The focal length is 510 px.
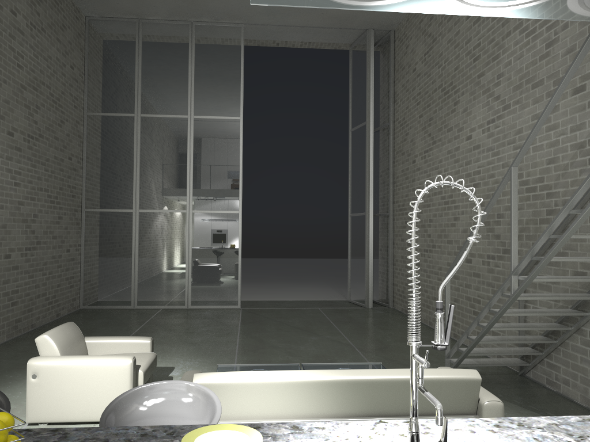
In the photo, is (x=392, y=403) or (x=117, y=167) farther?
(x=117, y=167)

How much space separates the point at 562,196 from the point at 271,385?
365 centimetres

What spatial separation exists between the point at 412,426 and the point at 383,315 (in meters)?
8.89

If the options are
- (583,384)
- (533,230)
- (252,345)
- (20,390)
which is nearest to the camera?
(583,384)

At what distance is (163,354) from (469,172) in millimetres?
4846

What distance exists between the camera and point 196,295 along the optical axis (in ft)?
34.7

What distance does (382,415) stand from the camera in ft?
10.5

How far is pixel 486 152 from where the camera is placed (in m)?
6.73

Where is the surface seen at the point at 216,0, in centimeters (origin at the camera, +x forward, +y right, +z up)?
(975, -150, 420)

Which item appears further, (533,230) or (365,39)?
(365,39)

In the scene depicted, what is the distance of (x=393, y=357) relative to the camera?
6541 millimetres

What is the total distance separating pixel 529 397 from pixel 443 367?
160 cm

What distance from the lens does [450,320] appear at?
4.25ft

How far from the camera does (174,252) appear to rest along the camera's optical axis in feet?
34.6

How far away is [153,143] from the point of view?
10.6 m

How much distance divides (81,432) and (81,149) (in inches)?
387

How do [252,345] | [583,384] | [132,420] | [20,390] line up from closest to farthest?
[132,420]
[583,384]
[20,390]
[252,345]

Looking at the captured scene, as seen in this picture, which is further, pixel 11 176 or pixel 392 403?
pixel 11 176

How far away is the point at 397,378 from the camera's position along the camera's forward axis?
10.3 ft

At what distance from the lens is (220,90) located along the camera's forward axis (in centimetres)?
1071

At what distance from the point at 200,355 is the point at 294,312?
3871 millimetres

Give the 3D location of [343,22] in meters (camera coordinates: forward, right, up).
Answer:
(10.70, 1.02, 4.16)

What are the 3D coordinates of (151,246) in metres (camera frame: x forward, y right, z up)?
(10.51, -2.96, -0.52)
